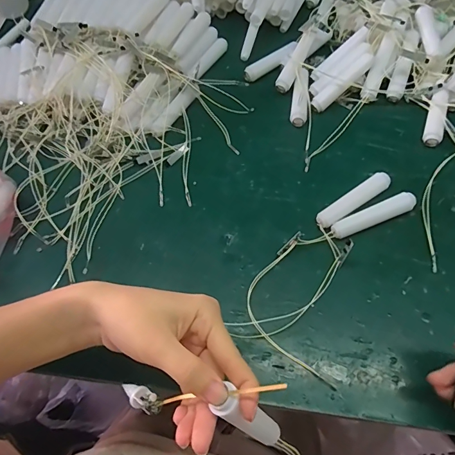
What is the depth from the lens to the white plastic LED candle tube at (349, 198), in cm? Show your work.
Edges: (317, 224), (389, 175)
Real size across the view: about 9.1 cm
Apparent size = sqrt((389 - 317)^2 + (224 - 175)^2) = 87 px
Focal length: about 380 px
Distance = focal length * real size / apparent size = 380 * 9.1 / 87 = 39.7 cm
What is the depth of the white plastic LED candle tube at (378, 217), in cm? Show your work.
Edges: (332, 234), (416, 197)
Real size across the view: about 9.3 cm
Apparent size = sqrt((416 - 332)^2 + (234 - 197)^2) = 92 px
Distance = focal length * real size / apparent size = 380 * 9.3 / 92 = 38.4 cm
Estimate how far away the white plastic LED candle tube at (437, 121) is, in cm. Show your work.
Edges: (443, 89), (430, 147)
Real size across the view: about 6.8 cm
Apparent size = sqrt((443 - 430)^2 + (147 - 89)^2) = 59 px
Distance = focal length * real size / apparent size = 380 * 6.8 / 59 = 43.8 cm
